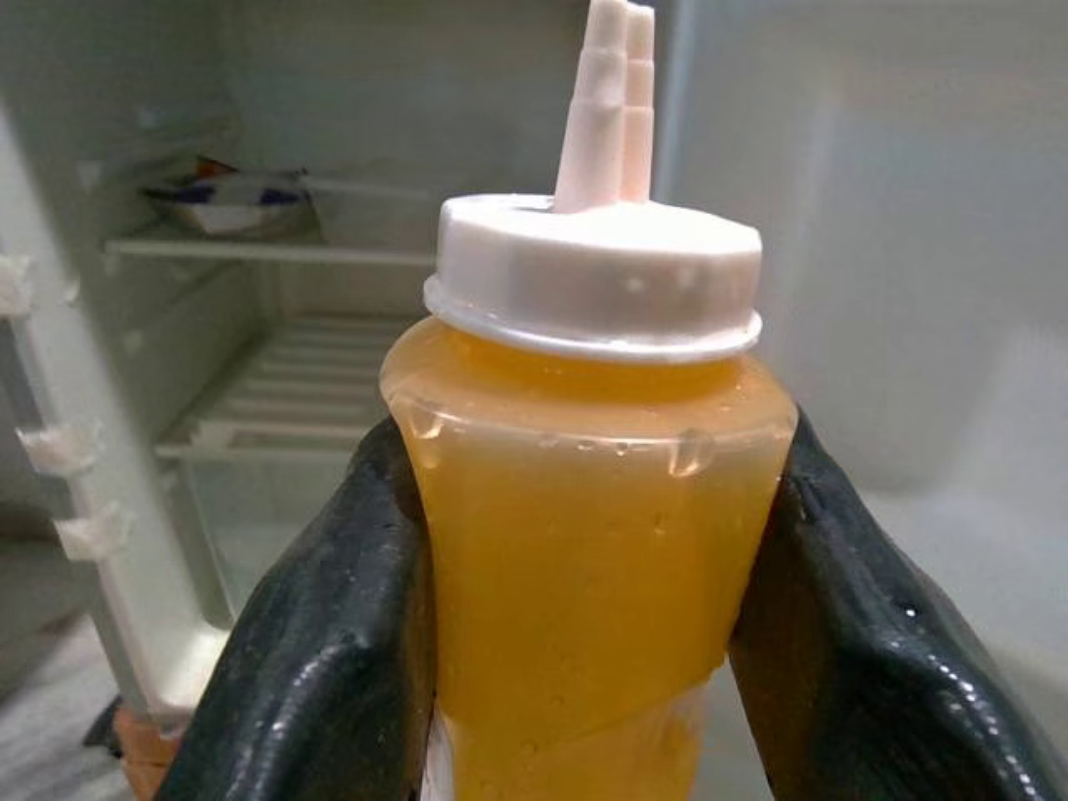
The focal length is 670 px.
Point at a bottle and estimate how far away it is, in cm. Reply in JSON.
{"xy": [598, 434], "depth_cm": 5.9}
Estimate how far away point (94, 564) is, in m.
0.510
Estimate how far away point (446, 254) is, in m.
0.068
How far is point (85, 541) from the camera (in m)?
0.498
